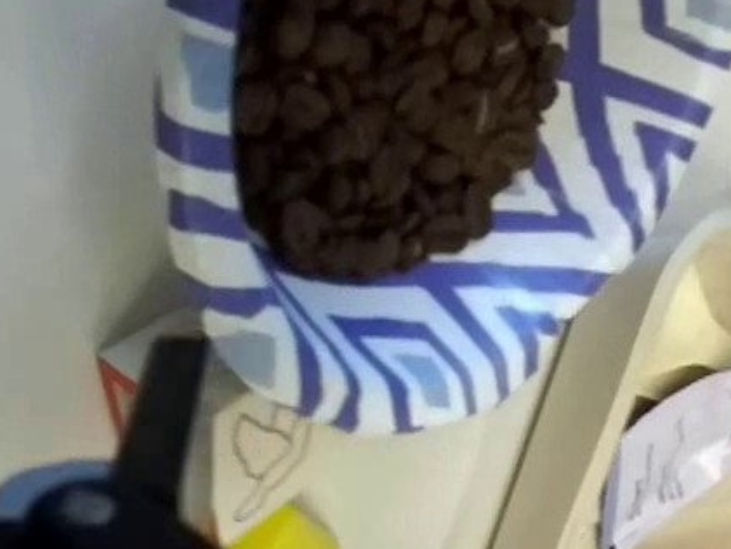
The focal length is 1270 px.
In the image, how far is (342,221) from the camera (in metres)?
0.237

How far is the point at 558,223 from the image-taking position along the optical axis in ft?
0.879

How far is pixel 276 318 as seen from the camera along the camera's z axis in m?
0.199

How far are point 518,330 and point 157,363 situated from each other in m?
0.126

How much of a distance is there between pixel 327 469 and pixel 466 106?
9.2 centimetres

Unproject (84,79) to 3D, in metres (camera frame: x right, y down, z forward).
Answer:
(-0.046, -0.032, 0.204)

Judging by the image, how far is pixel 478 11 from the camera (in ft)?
0.804

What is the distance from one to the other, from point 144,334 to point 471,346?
2.54 inches

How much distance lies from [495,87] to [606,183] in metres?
0.033

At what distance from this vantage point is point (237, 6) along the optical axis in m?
0.171

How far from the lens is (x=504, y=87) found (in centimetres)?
25.8

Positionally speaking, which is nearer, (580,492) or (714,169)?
(580,492)

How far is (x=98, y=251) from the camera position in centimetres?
22.0

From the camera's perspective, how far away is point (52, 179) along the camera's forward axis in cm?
20.7

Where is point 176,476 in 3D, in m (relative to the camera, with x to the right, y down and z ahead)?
(-0.019, 0.020, 0.125)

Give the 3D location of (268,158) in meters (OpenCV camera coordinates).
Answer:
(-0.017, -0.020, 0.220)

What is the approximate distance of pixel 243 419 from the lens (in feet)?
0.698

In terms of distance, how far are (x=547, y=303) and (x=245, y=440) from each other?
0.078m

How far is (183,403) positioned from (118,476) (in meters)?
0.016
